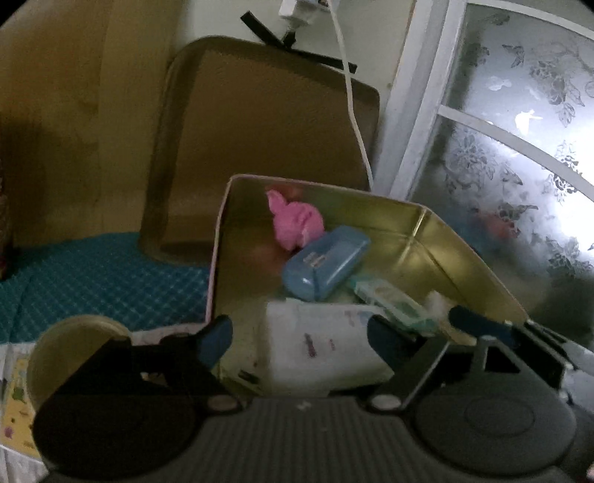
For the log: distance between pixel 98,126 and pixel 130,315, in millimeters?
~229 mm
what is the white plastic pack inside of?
the open gold-lined container
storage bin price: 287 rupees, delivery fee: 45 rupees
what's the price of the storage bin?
287 rupees
Please estimate how far the point near 74,349 lies from the pale green packet near 390,300. Give it in millimeters.
~259 mm
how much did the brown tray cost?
can't tell from the photo
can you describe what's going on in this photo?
a dark two-part gripper is reaching toward an open container with a shiny gold inside, which holds a few small items. a brown tray leans against the wall behind it, with a patterned blue cloth to the left. on the right there's a white-framed frosted pane with a floral pattern.
I'd like the distance from the camera to the point near 325,262. Give it in millimeters.
~272 mm
How far away from the viewer does the point near 74,349 sit, in millimeters?
~111 mm
